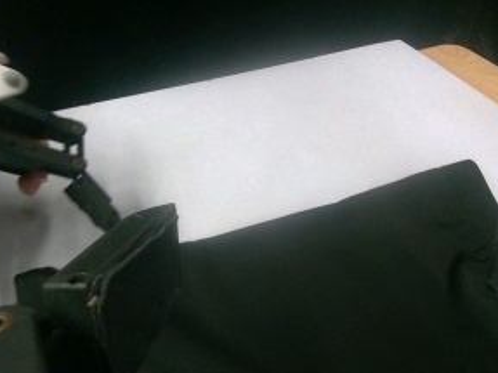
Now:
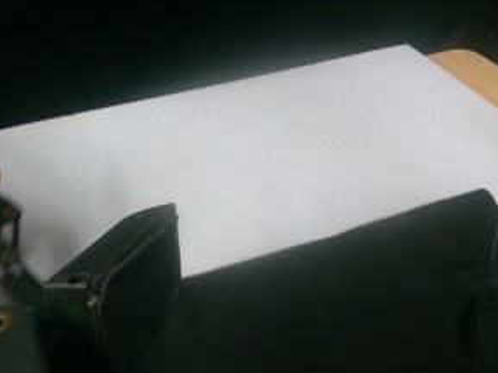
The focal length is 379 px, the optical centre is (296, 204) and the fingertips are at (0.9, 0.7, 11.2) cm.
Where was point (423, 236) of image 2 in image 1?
[415, 200]
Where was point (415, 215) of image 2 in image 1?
[407, 183]
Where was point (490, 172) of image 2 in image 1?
[476, 148]
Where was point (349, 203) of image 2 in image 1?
[347, 175]
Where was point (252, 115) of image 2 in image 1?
[257, 102]
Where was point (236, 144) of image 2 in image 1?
[243, 128]
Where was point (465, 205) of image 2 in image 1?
[453, 174]
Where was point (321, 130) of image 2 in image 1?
[321, 115]
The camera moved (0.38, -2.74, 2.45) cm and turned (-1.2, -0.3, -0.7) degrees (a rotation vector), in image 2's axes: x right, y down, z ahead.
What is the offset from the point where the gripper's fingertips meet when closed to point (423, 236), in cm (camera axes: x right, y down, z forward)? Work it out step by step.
Same point in image 1: (415, 200)
Lens distortion: small
Corrected for the turn = (415, 200) rotated by (1.2, 0.3, 0.7) degrees = (417, 194)
Parallax in y = 194 - 236 = -42 px
Pixels from centre = 194 - 204 = -10 px
Depth = (focal length * move down - pixels from centre * move ahead) / parallax = (379 * (-2.74) - (-10) * 2.45) / (-42) = (-1038.46 - (-24.5)) / (-42) = -1013.96 / (-42) = 24.1 cm
Right of the camera = (x - centre x) * depth / focal length = (423 - 296) * 24.1 / 379 = 8.1 cm
Down from the camera = (y - centre y) * depth / focal length = (236 - 204) * 24.1 / 379 = 2.0 cm
Offset = (right, down, depth) - fingertips = (8.1, 2.0, 24.1) - (0.9, 0.7, 11.2) = (7.2, 1.3, 12.9) cm
If I closed now, would that point be between the fingertips? no
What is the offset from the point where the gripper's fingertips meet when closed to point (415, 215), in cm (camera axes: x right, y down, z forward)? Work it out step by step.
Same point in image 1: (407, 183)
Lens distortion: small
Corrected for the turn = (407, 183) rotated by (1.2, 0.3, 0.7) degrees = (410, 176)
Parallax in y = 176 - 215 = -39 px
Pixels from centre = 176 - 204 = -28 px
Depth = (focal length * move down - pixels from centre * move ahead) / parallax = (379 * (-2.74) - (-28) * 2.45) / (-39) = (-1038.46 - (-68.6)) / (-39) = -969.86 / (-39) = 24.9 cm
Right of the camera = (x - centre x) * depth / focal length = (415 - 296) * 24.9 / 379 = 7.8 cm
Down from the camera = (y - centre y) * depth / focal length = (215 - 204) * 24.9 / 379 = 0.7 cm
Offset = (right, down, depth) - fingertips = (7.8, 0.7, 24.9) - (0.9, 0.7, 11.2) = (6.9, 0.0, 13.7) cm
If I closed now, would that point be between the fingertips? no
